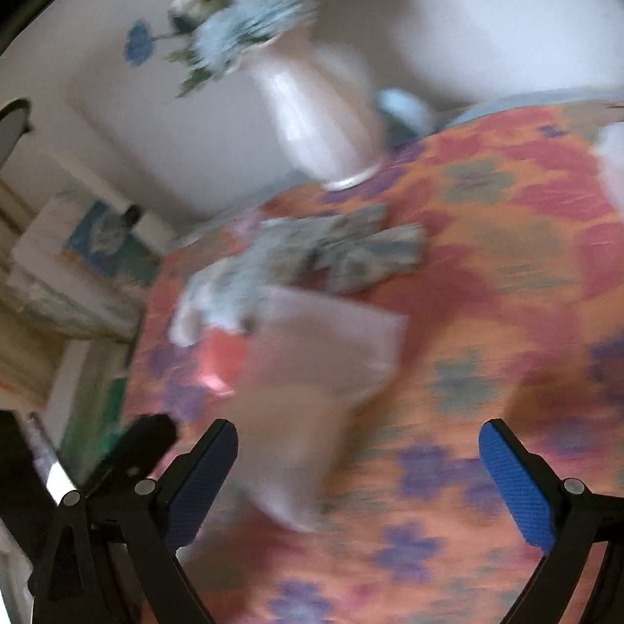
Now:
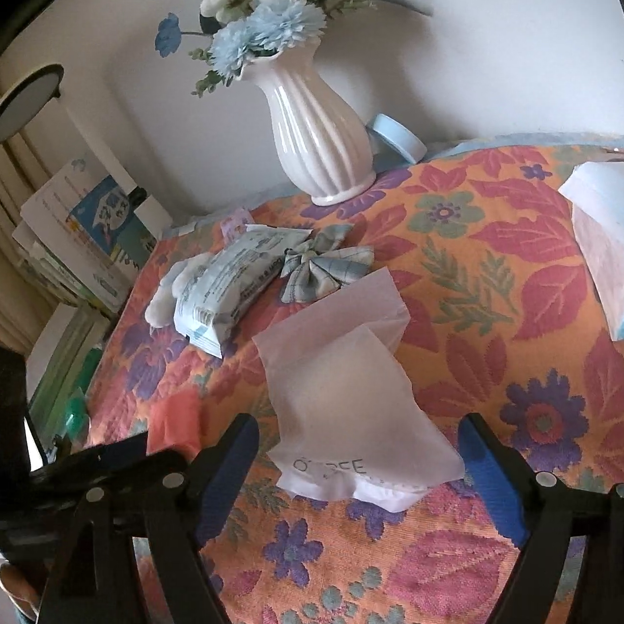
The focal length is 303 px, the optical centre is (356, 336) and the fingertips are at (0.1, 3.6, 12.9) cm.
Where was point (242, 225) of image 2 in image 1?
[258, 223]
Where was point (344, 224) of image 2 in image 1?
[376, 206]
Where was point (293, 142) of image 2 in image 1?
[297, 128]
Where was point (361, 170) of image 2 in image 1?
[374, 148]
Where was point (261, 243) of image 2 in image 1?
[287, 239]
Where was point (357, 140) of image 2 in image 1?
[364, 118]
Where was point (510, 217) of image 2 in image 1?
[541, 179]
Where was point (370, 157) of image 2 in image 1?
[381, 133]
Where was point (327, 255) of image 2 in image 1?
[370, 240]
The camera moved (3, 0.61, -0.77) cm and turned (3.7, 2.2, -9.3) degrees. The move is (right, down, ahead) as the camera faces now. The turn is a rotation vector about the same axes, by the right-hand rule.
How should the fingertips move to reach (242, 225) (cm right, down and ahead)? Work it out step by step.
Match in image 1: (258, 223)
Lens distortion: too large to triangulate
Depth ≈ 29.3 cm
Right of the camera ≈ -12.2 cm
Down from the camera ≈ -12.0 cm
From the fingertips = (right, down, depth) - fingertips = (-12.2, -12.0, 29.3) - (0.1, 3.6, 12.9) = (-12.3, -15.6, 16.4) cm
If I closed now, would that point be between the fingertips? no
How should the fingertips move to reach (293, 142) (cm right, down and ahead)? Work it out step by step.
Match in image 1: (297, 128)
Lens distortion: too large to triangulate
Depth ≈ 22.5 cm
Right of the camera ≈ -5.6 cm
Down from the camera ≈ -17.3 cm
From the fingertips = (right, down, depth) - fingertips = (-5.6, -17.3, 22.5) - (0.1, 3.6, 12.9) = (-5.7, -20.9, 9.6) cm
If I closed now, would that point be between the fingertips? no
